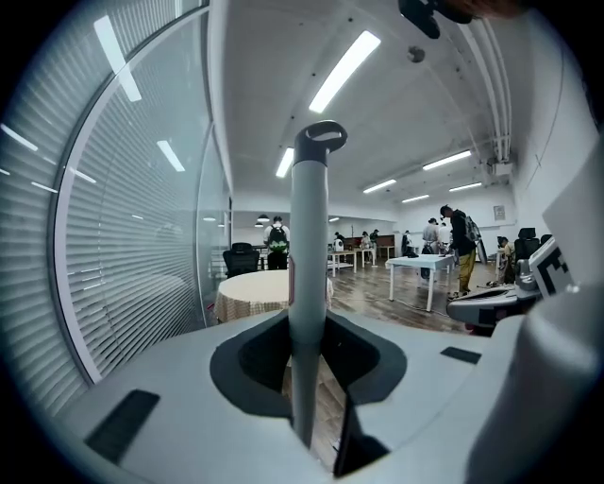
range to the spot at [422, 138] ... 257 centimeters
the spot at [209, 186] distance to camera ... 141 centimeters
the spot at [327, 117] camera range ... 241 centimeters
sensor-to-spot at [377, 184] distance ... 416 centimeters
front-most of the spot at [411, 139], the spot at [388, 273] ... The spot at [411, 139]
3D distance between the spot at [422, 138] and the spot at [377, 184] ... 191 centimeters
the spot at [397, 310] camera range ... 186 centimeters
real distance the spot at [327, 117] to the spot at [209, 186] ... 268 centimeters
